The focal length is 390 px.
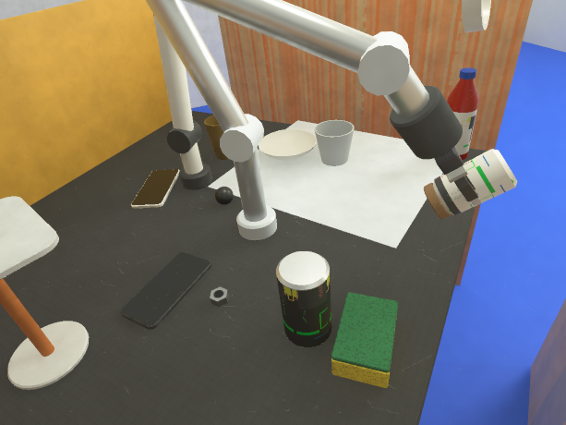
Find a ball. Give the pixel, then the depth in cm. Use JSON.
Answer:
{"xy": [223, 195], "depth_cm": 78.8}

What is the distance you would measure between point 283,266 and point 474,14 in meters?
0.423

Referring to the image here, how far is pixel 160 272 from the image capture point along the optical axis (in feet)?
2.153

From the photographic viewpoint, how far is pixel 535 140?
2.289 m

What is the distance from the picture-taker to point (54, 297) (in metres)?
0.643

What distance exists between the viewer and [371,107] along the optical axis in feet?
4.077

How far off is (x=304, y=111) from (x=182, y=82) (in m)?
0.696

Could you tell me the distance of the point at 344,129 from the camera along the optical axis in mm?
901

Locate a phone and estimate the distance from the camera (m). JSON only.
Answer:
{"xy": [156, 188], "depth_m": 0.876}

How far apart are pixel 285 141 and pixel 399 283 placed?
52.6 centimetres

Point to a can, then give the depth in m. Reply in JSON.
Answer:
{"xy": [305, 297], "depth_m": 0.459}

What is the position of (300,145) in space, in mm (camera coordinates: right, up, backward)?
(44, 170, -982)

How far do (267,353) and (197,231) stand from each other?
31.1cm

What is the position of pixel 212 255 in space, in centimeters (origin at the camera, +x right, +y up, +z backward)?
(-12.6, -7.7, -69.0)

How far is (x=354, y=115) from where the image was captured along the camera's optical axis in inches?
50.67

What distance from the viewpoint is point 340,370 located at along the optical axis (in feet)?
1.563

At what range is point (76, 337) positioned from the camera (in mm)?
563

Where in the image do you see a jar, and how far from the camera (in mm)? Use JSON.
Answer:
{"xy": [483, 178], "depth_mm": 540}
